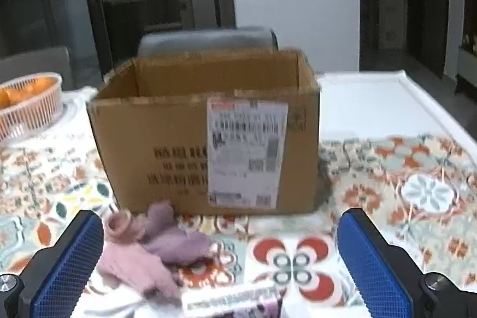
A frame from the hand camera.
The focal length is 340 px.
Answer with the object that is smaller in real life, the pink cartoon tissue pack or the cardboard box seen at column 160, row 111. the pink cartoon tissue pack
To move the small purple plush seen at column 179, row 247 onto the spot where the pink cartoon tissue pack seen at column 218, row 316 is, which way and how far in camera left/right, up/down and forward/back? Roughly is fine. 38 millimeters to the right / 14 millimeters down / 100 millimeters back
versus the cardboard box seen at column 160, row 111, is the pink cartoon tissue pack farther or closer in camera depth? closer
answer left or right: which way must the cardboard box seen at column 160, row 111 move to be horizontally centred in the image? right
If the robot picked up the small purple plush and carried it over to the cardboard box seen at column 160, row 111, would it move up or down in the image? up
